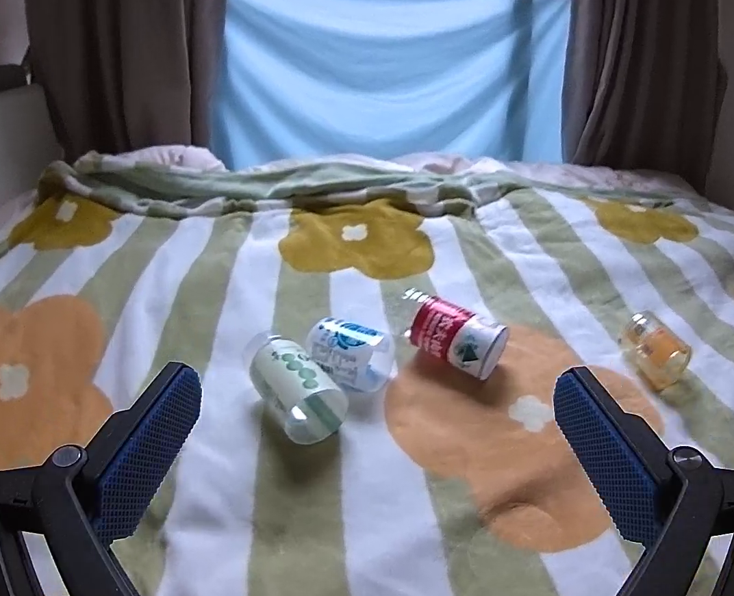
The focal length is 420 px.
From the camera's point of view, is point <677, 187> or point <449, 508> farther away? Answer in a sentence. Comparing how far point <449, 508> and point <677, 187> are from the camera, the farther is point <677, 187>.
From the camera's point of view, is point <268, 176> or point <107, 403> farther away? Answer in a sentence. Comparing how far point <107, 403> and point <268, 176> are from the camera, the farther is point <268, 176>.
From the camera's point of view, is point <262, 39> or point <33, 103> farther away? Answer in a sentence. Comparing how far point <33, 103> and point <262, 39> are from the camera, the farther is point <262, 39>.
What is the distance between the camera and point <577, 266> (cm)? Answer in a sentence. The camera is separated from point <577, 266> by 58.6 cm.
What is the direct line distance between point <107, 403> and point <449, 508> (cm)? Answer in a sentence. distance from point <107, 403> to point <449, 508> is roughly 34.3 cm
